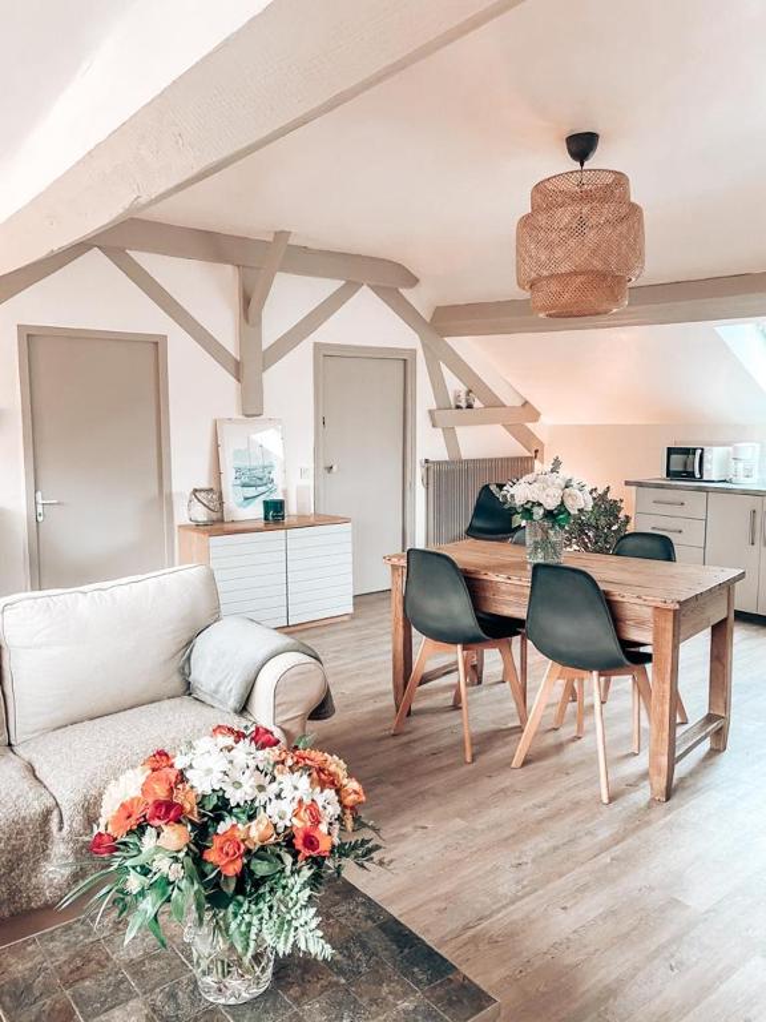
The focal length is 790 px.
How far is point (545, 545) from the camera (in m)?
3.688
